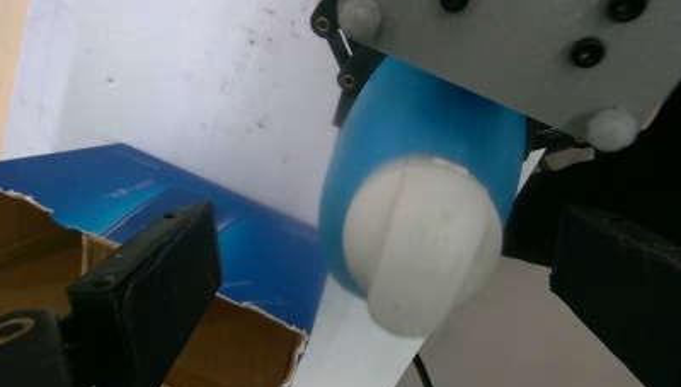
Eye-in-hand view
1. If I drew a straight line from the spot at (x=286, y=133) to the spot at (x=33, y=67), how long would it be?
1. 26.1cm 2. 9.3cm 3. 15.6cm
1
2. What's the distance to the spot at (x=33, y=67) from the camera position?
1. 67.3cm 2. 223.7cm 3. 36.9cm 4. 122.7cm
3
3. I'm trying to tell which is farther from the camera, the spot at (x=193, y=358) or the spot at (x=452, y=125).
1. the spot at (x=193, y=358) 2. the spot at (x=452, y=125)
1
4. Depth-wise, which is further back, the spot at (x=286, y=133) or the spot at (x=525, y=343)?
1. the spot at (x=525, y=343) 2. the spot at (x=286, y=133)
1
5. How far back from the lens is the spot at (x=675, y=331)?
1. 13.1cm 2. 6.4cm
2
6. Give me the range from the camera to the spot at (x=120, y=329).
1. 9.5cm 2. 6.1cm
2
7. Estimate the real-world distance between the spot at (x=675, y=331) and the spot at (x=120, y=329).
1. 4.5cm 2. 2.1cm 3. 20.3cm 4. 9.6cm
4
